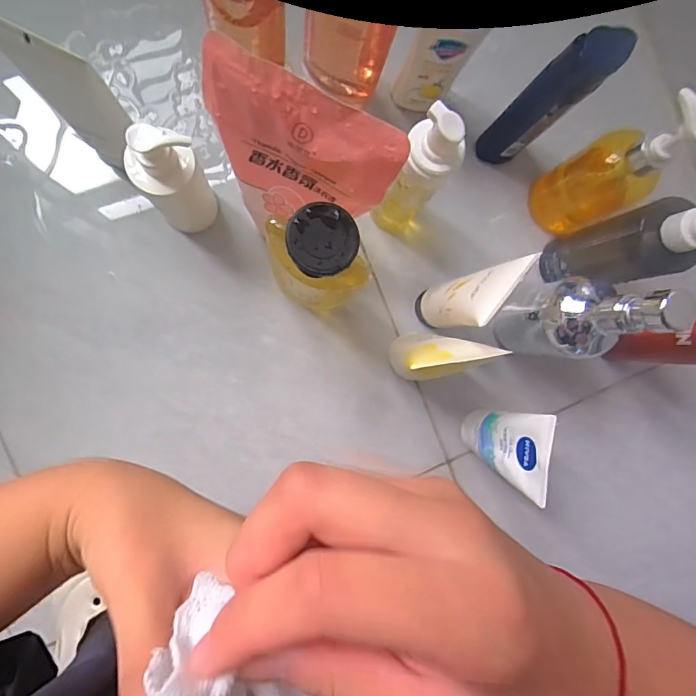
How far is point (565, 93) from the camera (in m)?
0.394
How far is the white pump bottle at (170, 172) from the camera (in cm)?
38.3
